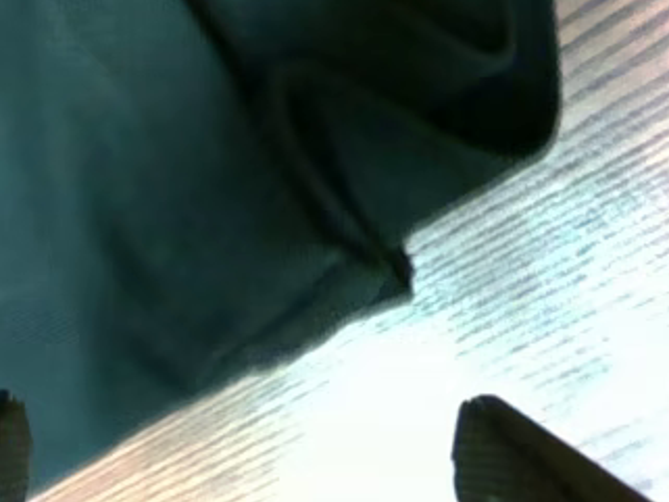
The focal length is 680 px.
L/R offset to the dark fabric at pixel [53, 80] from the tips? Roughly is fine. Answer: 4 cm to the left
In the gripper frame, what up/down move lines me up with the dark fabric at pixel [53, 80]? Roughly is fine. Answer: 3 cm up
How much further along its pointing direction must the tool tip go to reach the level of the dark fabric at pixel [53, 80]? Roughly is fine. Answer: 6 cm
